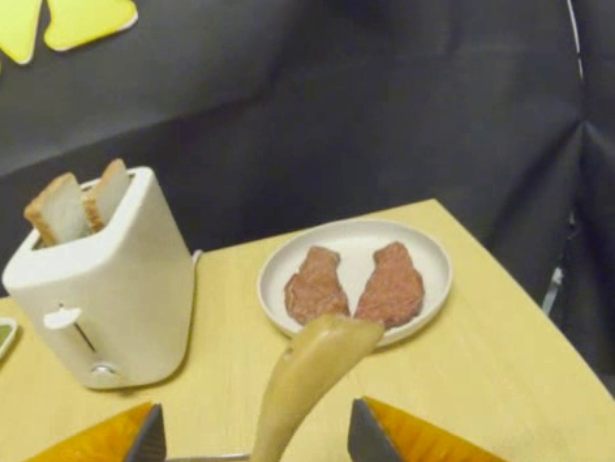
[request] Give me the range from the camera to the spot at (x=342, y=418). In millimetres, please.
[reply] 303 millimetres
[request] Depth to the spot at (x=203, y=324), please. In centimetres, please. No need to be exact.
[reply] 44 centimetres
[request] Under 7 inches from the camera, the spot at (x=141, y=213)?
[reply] No
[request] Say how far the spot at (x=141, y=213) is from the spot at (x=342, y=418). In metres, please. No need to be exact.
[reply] 0.27 metres
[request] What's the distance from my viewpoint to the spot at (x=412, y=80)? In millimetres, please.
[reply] 618 millimetres
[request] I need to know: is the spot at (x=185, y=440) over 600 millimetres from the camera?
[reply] No
